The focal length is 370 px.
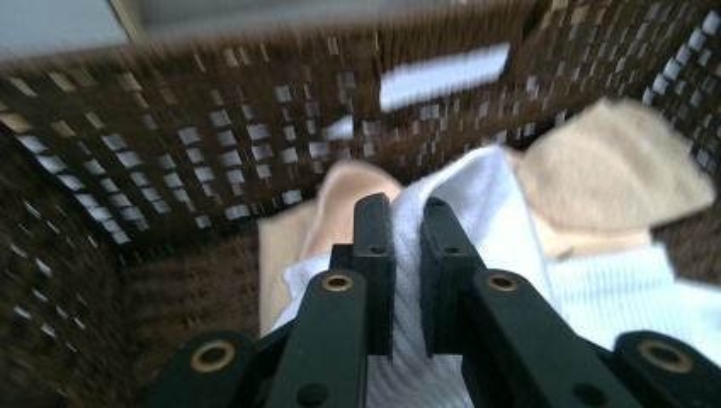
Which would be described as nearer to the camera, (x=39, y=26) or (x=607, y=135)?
(x=607, y=135)

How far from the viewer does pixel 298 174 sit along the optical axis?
19.3 centimetres

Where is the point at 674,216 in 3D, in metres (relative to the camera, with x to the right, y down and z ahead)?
(0.183, 0.007, 0.214)

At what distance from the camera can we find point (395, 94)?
180mm

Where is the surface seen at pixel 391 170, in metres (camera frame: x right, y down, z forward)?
(0.018, -0.020, 0.219)

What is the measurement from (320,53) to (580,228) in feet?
0.554

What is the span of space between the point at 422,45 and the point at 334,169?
7.5cm

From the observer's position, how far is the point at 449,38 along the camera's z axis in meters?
0.165

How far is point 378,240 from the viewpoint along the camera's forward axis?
0.084m

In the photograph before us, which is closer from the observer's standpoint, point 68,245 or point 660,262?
point 68,245

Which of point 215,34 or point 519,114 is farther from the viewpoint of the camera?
point 519,114

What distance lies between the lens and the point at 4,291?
0.351ft

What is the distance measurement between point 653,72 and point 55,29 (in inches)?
56.52

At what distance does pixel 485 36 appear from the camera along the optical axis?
0.173m

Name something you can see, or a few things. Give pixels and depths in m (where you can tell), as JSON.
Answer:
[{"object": "white cloth", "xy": [475, 211]}, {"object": "white label", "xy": [442, 77], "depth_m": 0.183}]

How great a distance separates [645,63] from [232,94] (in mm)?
263

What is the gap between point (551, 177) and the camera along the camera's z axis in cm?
21.5

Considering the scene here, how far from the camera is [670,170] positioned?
221 mm
